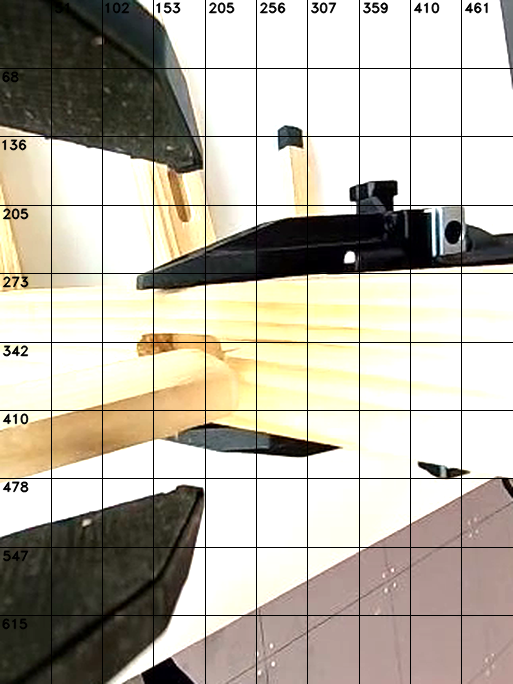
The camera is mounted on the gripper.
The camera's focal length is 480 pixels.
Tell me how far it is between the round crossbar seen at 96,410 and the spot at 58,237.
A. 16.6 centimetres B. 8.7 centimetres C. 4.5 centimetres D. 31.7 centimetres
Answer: A
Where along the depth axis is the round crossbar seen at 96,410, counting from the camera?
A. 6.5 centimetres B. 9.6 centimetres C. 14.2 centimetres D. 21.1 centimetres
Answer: B
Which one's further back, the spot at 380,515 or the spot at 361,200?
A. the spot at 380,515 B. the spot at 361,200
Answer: A
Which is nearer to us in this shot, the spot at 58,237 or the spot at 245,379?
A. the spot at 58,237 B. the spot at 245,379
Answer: B
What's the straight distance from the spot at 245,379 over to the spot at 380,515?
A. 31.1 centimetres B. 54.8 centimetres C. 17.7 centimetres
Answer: A
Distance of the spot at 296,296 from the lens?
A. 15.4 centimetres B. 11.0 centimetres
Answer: B
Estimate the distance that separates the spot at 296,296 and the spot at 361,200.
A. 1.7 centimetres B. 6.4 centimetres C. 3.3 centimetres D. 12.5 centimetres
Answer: B
